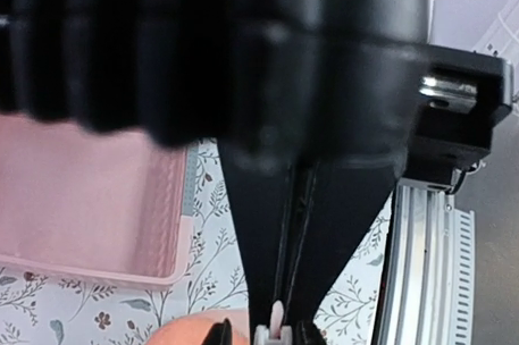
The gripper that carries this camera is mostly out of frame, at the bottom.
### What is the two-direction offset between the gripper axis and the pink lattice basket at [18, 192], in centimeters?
left 28.3 centimeters, down 13.1 centimeters

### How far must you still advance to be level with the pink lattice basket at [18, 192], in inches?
10.2 inches

